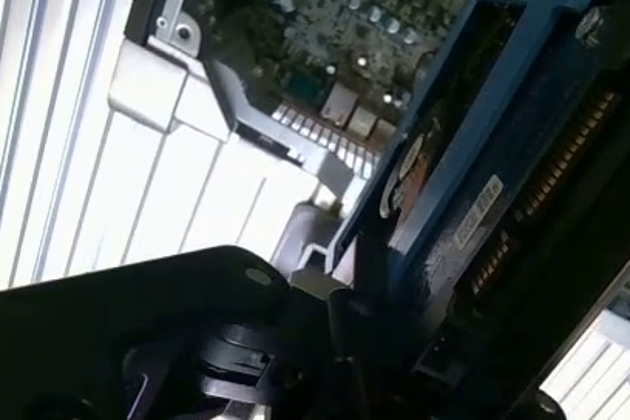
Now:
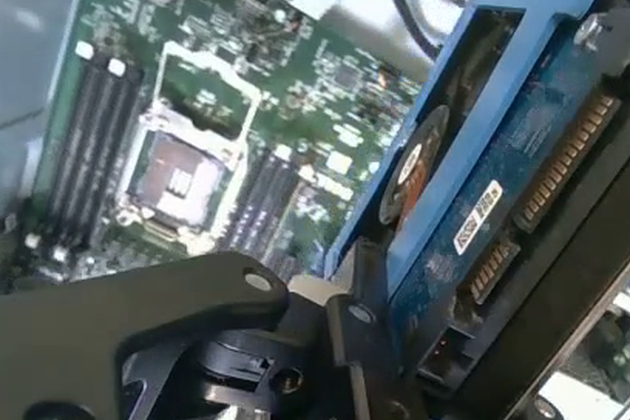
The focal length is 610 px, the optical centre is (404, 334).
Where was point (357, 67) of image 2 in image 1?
out of view
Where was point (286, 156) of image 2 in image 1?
out of view
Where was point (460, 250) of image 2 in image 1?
moved
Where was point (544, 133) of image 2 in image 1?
moved
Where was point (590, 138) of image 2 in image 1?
moved
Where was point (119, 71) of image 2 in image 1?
out of view
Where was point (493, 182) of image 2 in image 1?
moved
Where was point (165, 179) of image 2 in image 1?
out of view
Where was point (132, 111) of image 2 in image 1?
out of view
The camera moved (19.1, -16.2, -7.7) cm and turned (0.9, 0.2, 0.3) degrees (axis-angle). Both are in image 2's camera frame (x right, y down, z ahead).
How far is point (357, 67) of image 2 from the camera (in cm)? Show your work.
Match in image 1: out of view, so can't triangulate
Depth ≈ 40.6 cm
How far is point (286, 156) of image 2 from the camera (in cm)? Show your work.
Match in image 1: out of view, so can't triangulate
Depth ≈ 43.3 cm
